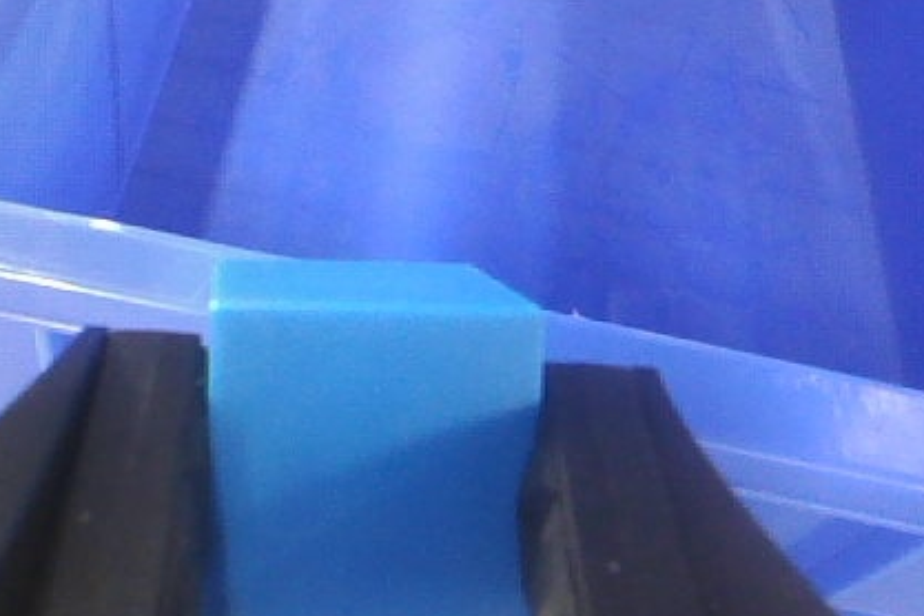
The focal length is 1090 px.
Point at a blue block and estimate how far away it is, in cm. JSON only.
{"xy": [375, 386], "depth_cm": 10.6}
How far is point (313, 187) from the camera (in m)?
0.431
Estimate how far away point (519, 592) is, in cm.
11.2
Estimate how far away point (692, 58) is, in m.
0.515
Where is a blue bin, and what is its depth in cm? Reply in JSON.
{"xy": [665, 18], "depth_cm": 52.9}
